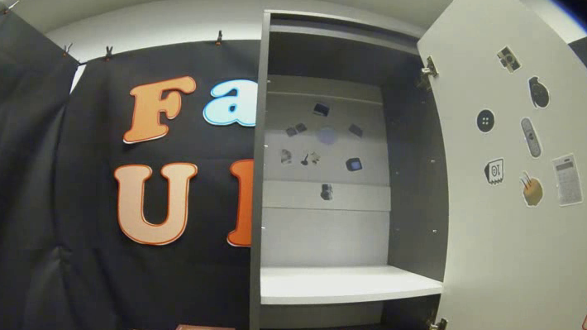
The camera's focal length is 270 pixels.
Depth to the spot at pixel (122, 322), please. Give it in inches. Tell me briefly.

Depth: 26.4 inches.

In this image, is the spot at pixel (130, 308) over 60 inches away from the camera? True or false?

false

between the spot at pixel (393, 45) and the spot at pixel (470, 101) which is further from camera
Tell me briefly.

The spot at pixel (393, 45), it's more distant.

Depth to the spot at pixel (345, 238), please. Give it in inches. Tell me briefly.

I'd say 26.0 inches.

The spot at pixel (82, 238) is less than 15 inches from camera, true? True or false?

false

